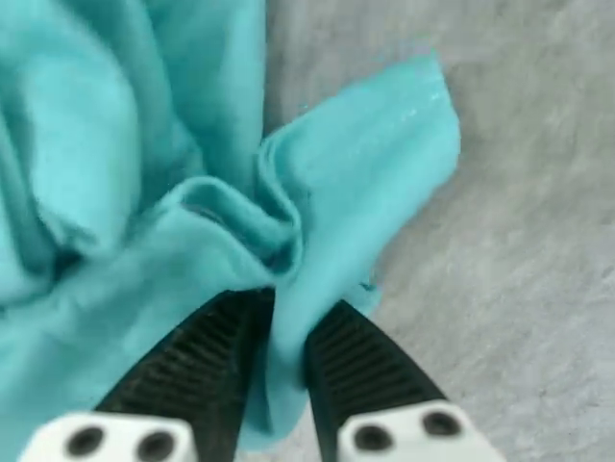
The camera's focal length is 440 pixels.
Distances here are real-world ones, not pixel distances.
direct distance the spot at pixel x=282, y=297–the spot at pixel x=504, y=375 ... 9.9 centimeters
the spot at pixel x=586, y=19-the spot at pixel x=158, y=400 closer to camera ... The spot at pixel x=158, y=400
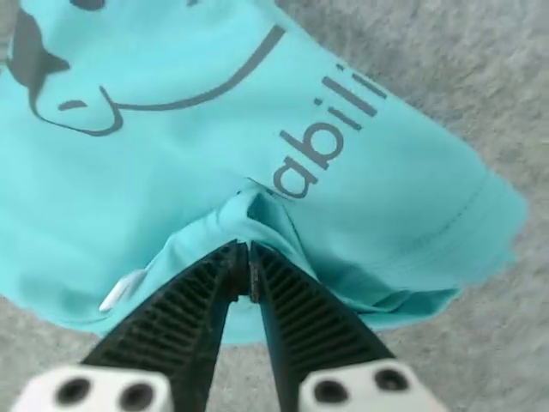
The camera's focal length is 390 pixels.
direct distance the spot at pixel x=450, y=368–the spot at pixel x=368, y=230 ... 12.7 centimeters
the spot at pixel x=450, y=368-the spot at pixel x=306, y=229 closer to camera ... The spot at pixel x=306, y=229
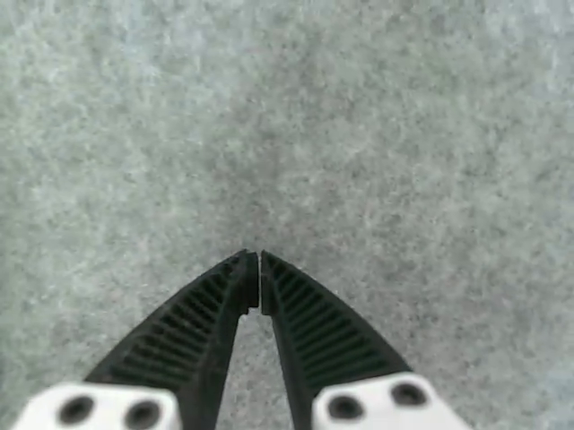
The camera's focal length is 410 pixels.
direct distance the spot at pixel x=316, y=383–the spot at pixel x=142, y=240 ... 7.1 centimeters
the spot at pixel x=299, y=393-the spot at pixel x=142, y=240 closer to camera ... The spot at pixel x=299, y=393
